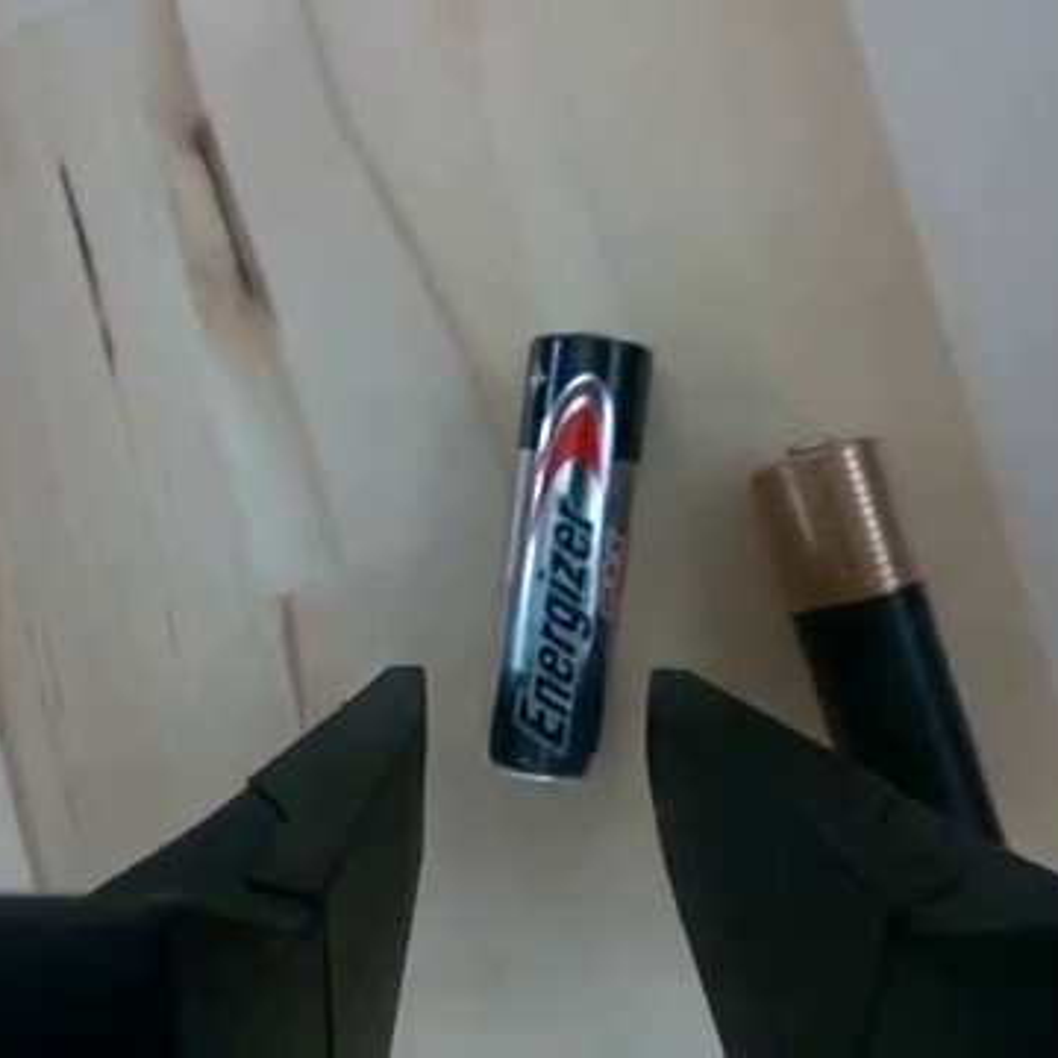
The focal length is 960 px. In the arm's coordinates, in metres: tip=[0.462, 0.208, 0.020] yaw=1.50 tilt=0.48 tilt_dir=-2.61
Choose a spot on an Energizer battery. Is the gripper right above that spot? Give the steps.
Energizer battery: pixel (565, 559)
Going straight down, the gripper lands at: (537, 704)
Offset right in the picture ≈ 0.004 m
Offset up in the picture ≈ 0.016 m
Picture right, in the arm's axes = (cos(yaw), sin(yaw)) = (cos(1.50), sin(1.50)) = (0.071, 0.997)
Picture up, in the arm's axes = (-sin(yaw), cos(yaw)) = (-0.997, 0.071)
Move = offset right × picture right + offset up × picture up = 0.004 × (0.071, 0.997) + 0.016 × (-0.997, 0.071) = (-0.016, 0.005) m
New position = tip + move = (0.462, 0.208) + (-0.016, 0.005) = (0.446, 0.213) m
Distance to move = √((-0.016)² + 0.005²) = 0.017 m
Lined up (within 0.02 m)? 0.017 < 0.02, so yes
